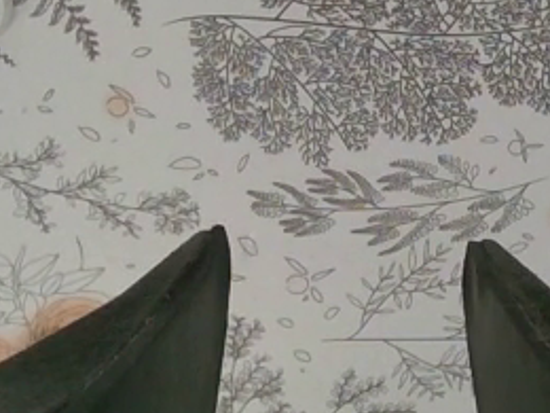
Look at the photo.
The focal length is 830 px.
Judging by depth only, is pixel (519, 183) nearer to the viewer than pixel (172, 289)? Write 1 for yes and 0 for no.
0

What depth does the camera see pixel (532, 153) at?
30.9 cm

Work out how far pixel (185, 375) is from pixel (544, 390).
4.8 cm

Pixel (347, 335) farther than pixel (544, 390) by?
24.3 cm

How far is pixel (534, 128) from pixel (519, 183)?
2.2 cm

Range to pixel (185, 375)?
11.2 cm

